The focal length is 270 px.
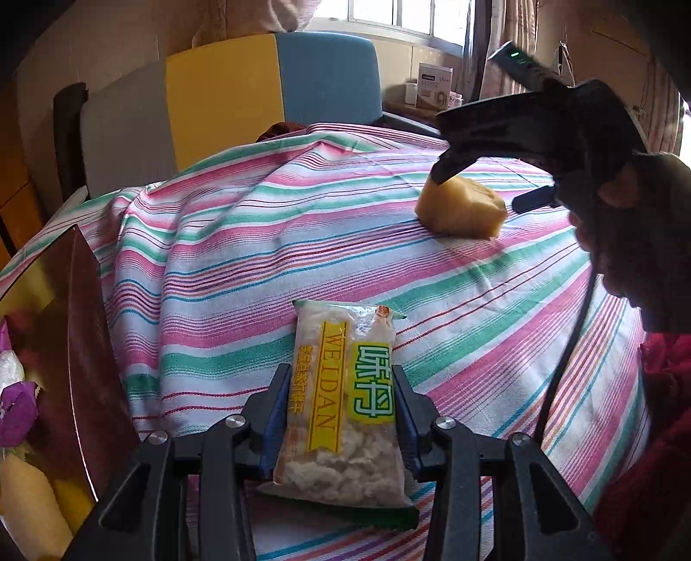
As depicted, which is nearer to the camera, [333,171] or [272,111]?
[333,171]

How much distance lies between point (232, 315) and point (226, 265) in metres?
0.05

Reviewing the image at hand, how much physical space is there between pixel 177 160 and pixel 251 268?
79.2cm

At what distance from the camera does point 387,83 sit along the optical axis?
97.0 cm

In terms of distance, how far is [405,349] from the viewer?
0.14 meters

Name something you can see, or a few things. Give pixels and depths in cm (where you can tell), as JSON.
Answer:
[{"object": "brown open box", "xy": [64, 345]}, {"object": "clear snack packet", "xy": [340, 401]}, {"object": "striped tablecloth", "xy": [258, 241], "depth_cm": 20.1}]

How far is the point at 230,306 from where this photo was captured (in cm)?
15.4

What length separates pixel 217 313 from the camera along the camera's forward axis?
14.9 cm

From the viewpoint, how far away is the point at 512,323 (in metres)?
0.15

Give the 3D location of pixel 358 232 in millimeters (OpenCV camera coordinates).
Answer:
(16, -58, 218)

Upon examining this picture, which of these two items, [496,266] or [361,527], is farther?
[496,266]

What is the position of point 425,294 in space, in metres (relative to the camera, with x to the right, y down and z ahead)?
(0.057, -0.004, 0.169)

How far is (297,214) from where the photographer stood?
9.20 inches

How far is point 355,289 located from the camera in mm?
170

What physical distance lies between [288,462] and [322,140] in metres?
0.39

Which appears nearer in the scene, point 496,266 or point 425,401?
point 425,401

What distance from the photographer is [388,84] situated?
0.98 meters
